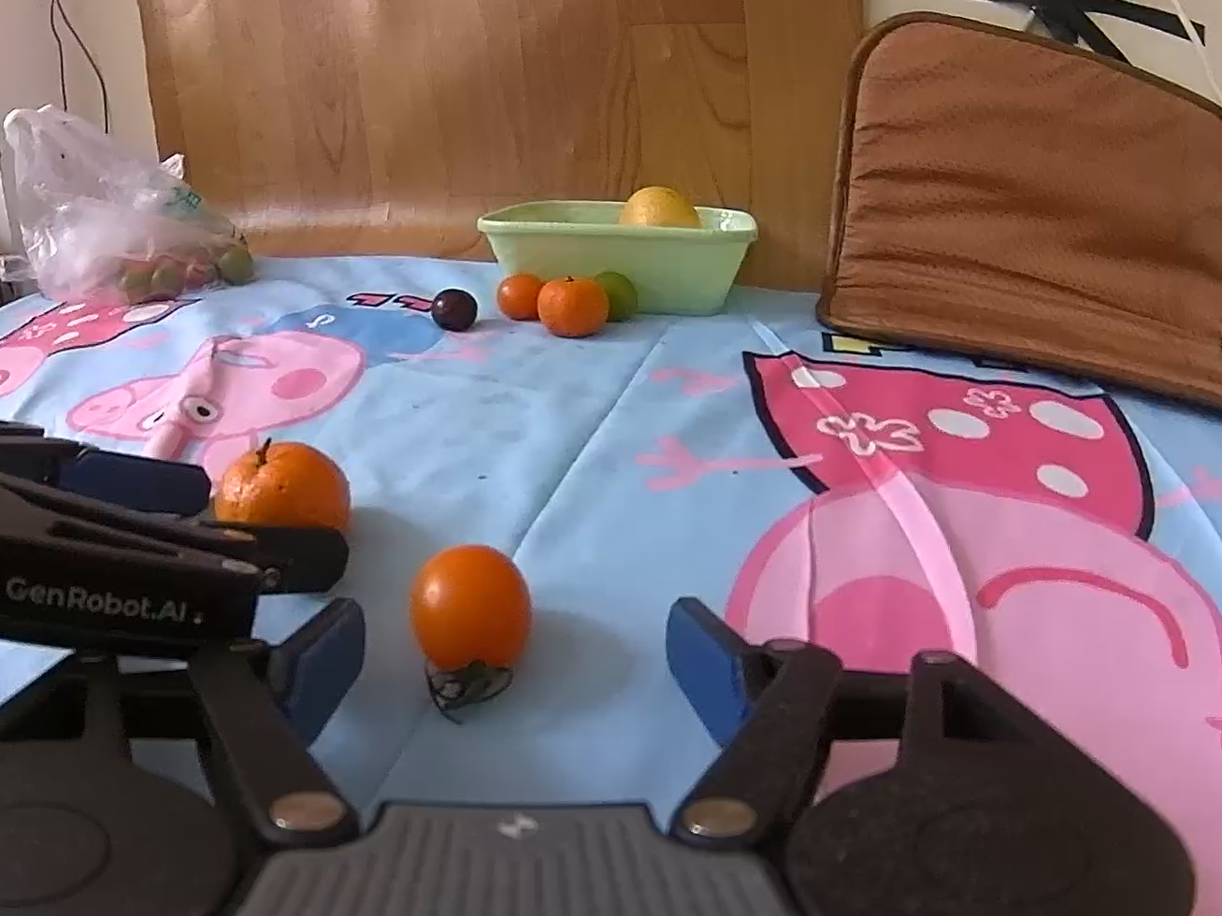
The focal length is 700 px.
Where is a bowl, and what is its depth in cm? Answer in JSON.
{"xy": [616, 259], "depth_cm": 38.2}
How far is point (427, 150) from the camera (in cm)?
58.1
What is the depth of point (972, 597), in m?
0.159
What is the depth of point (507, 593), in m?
0.153
